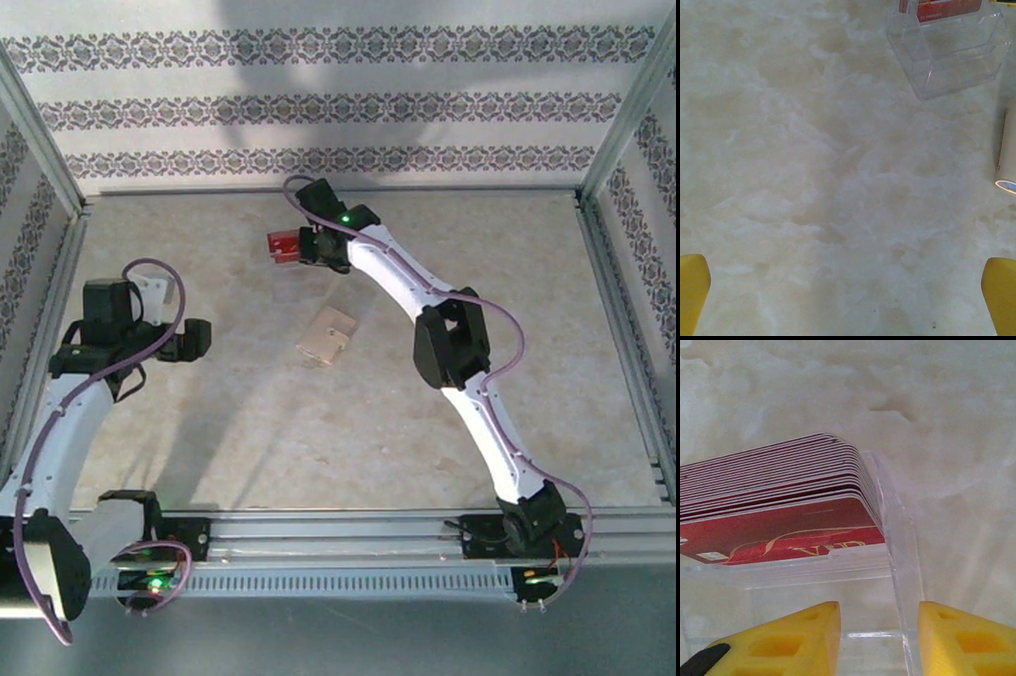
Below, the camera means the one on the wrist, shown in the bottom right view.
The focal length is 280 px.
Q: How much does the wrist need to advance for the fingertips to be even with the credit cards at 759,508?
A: about 0.4 inches
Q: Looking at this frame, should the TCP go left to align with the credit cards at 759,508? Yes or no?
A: yes
